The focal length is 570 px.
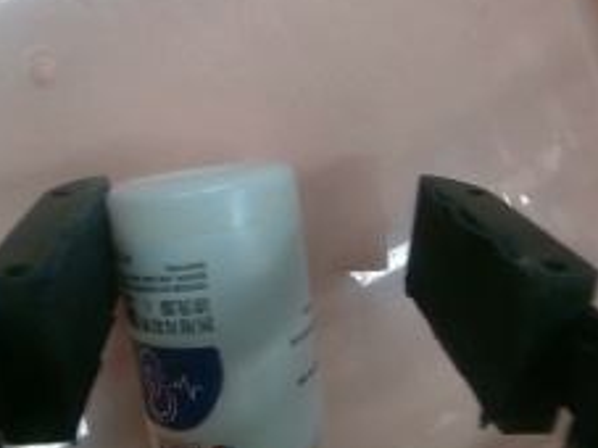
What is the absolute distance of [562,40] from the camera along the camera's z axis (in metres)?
0.118

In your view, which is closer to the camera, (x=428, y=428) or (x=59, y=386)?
(x=59, y=386)

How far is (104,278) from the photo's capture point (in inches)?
3.17

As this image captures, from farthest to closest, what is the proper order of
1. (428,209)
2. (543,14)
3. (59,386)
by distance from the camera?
1. (543,14)
2. (428,209)
3. (59,386)

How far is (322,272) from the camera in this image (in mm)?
116

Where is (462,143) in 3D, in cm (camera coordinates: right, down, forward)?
(3.2, -1.6, 11.7)

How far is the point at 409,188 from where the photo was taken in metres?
0.117

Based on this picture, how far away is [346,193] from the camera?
11.4 centimetres

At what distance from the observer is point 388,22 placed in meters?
0.111

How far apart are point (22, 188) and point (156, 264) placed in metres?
0.038

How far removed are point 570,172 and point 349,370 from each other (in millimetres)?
60

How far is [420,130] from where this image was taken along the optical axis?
11.5 cm

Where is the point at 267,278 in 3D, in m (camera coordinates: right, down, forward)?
(-0.005, 0.008, 0.083)

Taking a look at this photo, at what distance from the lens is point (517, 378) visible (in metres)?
0.076

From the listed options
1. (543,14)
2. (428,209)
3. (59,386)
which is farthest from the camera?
(543,14)

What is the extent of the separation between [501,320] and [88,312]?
0.055 m

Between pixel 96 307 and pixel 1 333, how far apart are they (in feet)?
0.052

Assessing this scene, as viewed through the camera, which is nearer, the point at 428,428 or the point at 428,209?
the point at 428,209

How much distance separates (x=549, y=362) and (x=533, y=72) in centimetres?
6.4

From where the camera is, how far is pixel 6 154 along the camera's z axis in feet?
0.325

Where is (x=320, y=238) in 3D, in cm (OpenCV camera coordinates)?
(0.4, 0.3, 11.5)

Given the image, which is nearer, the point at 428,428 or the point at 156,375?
the point at 156,375

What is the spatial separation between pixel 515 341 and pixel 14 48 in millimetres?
93
